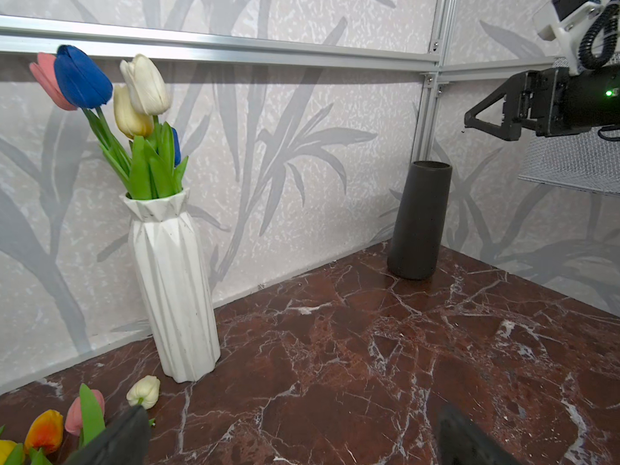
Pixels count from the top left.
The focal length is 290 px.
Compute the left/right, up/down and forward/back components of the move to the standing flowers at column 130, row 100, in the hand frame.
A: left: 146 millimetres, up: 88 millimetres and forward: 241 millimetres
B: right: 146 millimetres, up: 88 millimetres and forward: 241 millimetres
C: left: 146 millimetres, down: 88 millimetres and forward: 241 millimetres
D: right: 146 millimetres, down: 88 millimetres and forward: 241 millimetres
A
